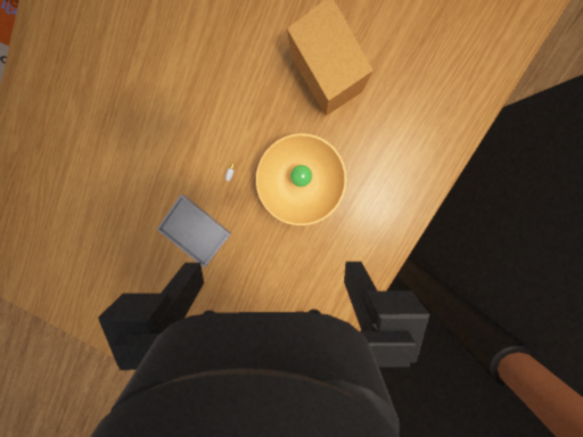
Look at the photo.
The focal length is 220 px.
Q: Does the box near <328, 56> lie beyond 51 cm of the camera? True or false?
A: False.
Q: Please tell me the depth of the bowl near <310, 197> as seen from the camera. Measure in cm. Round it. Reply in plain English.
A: The bowl near <310, 197> sits 42 cm from the camera.
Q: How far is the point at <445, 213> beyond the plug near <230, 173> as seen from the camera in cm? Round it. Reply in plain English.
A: Behind the plug near <230, 173>, at a greater camera distance, sits the point at <445, 213>, by 42 cm.
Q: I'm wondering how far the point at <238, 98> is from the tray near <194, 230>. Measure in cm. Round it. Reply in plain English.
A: Measured point to point, the tray near <194, 230> and the point at <238, 98> are 27 cm apart.
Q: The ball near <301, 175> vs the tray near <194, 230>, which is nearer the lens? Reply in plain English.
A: In this photo, of the ball near <301, 175> and the tray near <194, 230>, the one closer to the camera is the ball.
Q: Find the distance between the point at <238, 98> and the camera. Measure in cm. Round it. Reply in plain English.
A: In camera coordinates, the point at <238, 98> has a depth of 41 cm.
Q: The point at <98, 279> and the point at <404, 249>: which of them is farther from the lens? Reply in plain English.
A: Seen from the camera, of the point at <98, 279> and the point at <404, 249> the further one is the point at <98, 279>.
